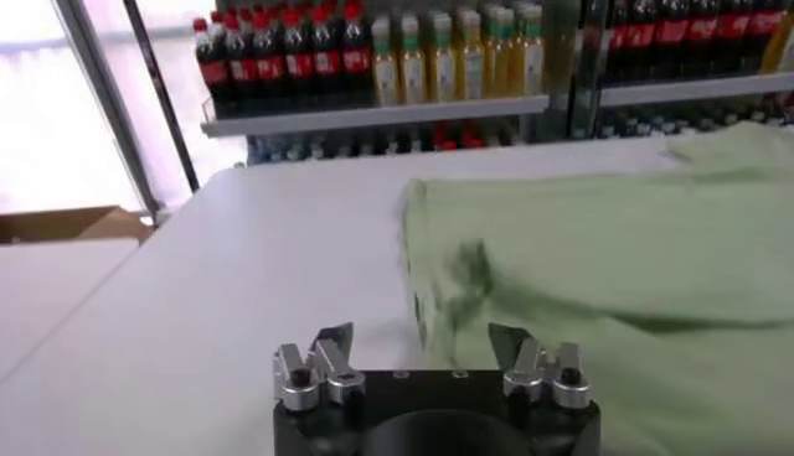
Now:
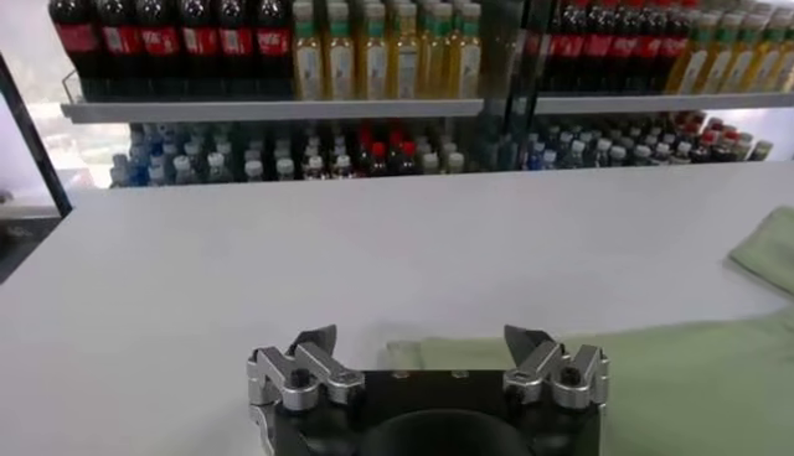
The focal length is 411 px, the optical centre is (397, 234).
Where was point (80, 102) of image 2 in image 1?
[213, 121]
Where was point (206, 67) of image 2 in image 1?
[304, 86]
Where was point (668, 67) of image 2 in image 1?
[761, 45]
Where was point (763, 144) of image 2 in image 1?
out of view
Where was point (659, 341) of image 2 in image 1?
[628, 254]
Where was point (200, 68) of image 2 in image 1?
[299, 88]
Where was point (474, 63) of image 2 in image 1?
[537, 62]
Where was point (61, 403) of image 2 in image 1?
[202, 273]
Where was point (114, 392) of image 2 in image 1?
[230, 270]
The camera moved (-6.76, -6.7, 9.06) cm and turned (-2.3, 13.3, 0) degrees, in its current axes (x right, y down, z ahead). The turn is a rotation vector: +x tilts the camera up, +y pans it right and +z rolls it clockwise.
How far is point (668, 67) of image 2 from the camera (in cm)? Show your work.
Same point in image 1: (761, 45)
Lens distortion: small
Corrected for the turn = (761, 45) rotated by (2.3, -13.3, 0) degrees = (622, 55)
Parallax in x = 622 − 668 = -46 px
Pixels from centre = 622 − 397 = 225 px
Depth = (focal length × move right − pixels from centre × move ahead) ÷ parallax = (411 × (-6.76) − 225 × 9.06) ÷ (-46) = (-2778.36 − 2038.5) ÷ (-46) = -4816.86 ÷ (-46) = 104.7 cm
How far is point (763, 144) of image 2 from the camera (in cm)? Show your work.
Same point in image 1: out of view, so can't triangulate
Depth ≈ 120.4 cm
